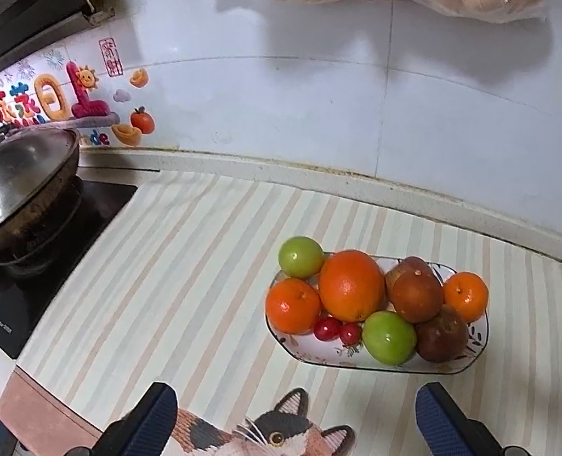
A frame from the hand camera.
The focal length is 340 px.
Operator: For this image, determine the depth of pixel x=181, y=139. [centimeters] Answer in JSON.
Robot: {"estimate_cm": 61.1}
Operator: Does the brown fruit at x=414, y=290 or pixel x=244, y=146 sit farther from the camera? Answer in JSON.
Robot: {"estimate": "pixel x=244, y=146"}
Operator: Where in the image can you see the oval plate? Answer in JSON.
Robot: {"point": [471, 359]}
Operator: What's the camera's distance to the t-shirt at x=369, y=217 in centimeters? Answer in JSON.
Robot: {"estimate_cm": null}
